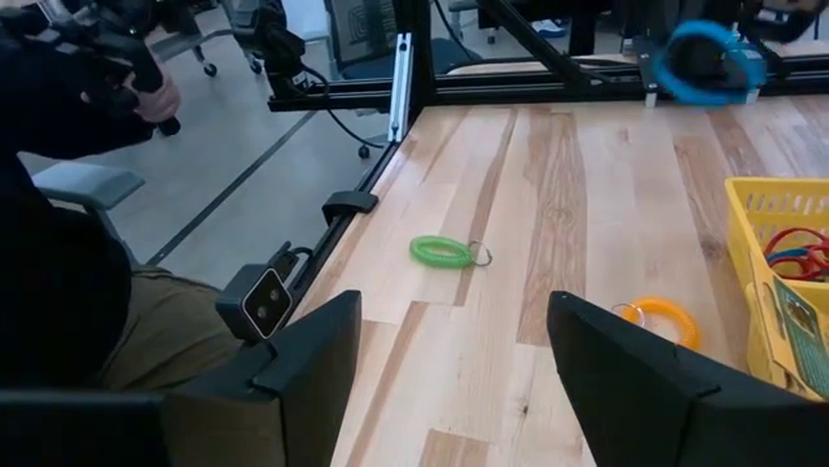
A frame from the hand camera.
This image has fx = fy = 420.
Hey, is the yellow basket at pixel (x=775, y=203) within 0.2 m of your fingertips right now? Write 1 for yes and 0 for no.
0
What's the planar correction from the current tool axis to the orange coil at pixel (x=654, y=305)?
0.161 m to the right, then 0.097 m down
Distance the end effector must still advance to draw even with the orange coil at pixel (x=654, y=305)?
0.168 m
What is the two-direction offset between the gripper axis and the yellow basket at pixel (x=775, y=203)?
0.256 m to the right, then 0.031 m down
